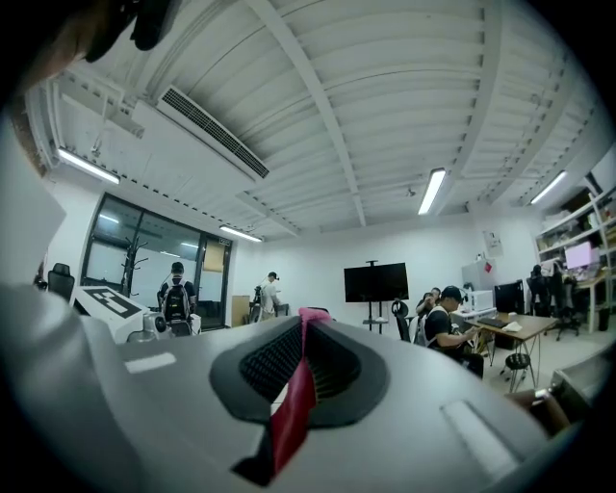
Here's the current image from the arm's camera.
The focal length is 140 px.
What distance is point [267, 361] from the camera at?
=> Maybe 6.5cm.
Given 5cm, is point [248, 348] nearer the camera than that? Reply YES or NO.
=> NO.
Find the depth of point [250, 362].
=> It's 5.5cm away.
Using depth, how far is point [267, 361] from point [274, 349]?
=> Looks like 0.9cm.
Can you tell if point [225, 361] is closer to the camera than point [274, 349]? Reply YES or NO.
=> YES.
Estimate depth: point [212, 340].
=> Roughly 6.0cm.
Measure point [225, 361] to point [250, 362], straight line.
=> 1.2cm or so.
How far back from the lens is point [336, 356]?
=> It's 7.2cm away.
